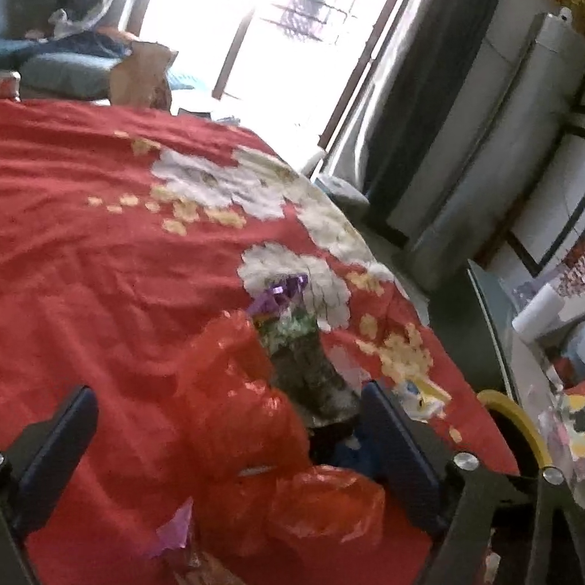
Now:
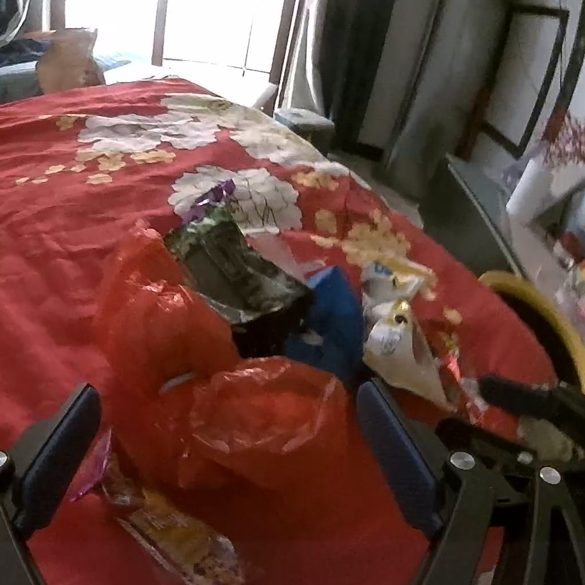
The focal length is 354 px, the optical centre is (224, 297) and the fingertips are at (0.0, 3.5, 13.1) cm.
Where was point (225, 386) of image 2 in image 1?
[303, 486]
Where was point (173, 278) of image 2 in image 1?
[266, 377]
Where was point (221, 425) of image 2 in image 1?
[295, 515]
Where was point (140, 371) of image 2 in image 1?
[229, 457]
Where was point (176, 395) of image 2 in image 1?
[256, 483]
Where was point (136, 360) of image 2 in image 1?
[228, 447]
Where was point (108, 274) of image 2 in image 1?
[201, 352]
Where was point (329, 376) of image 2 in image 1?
[378, 487]
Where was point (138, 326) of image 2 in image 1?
[237, 419]
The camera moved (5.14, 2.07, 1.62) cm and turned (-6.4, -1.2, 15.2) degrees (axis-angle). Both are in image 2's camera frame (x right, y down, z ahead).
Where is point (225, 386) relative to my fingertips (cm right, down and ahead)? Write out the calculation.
Match in image 1: (303, 486)
Lens distortion: too large to triangulate
Estimated depth: about 11.7 cm
Right of the camera = (x - centre x) * depth / focal length = (225 - 224) * 11.7 / 354 = 0.0 cm
Down from the camera = (y - centre y) * depth / focal length = (386 - 297) * 11.7 / 354 = 2.9 cm
Offset = (right, down, depth) - fingertips = (0.0, 2.9, 11.7) - (0.0, 3.5, 13.1) = (0.0, -0.6, -1.4) cm
Between the fingers? yes
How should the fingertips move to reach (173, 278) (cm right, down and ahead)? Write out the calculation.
Match in image 1: (266, 377)
Lens distortion: small
Corrected for the turn = (266, 377) rotated by (6.4, 1.2, -15.2) degrees = (287, 322)
Parallax in x = 287 - 173 = 114 px
Pixels from centre = 287 - 224 = 63 px
Depth = (focal length * move right - pixels from centre * move ahead) / parallax = (354 * 5.14 - 63 * 1.62) / 114 = (1819.56 - 102.06) / 114 = 1717.5 / 114 = 15.1 cm
Right of the camera = (x - centre x) * depth / focal length = (173 - 224) * 15.1 / 354 = -2.2 cm
Down from the camera = (y - centre y) * depth / focal length = (278 - 297) * 15.1 / 354 = -0.8 cm
Offset = (right, down, depth) - fingertips = (-2.2, -0.8, 15.1) - (0.0, 3.5, 13.1) = (-2.2, -4.3, 2.0) cm
Between the fingers? no
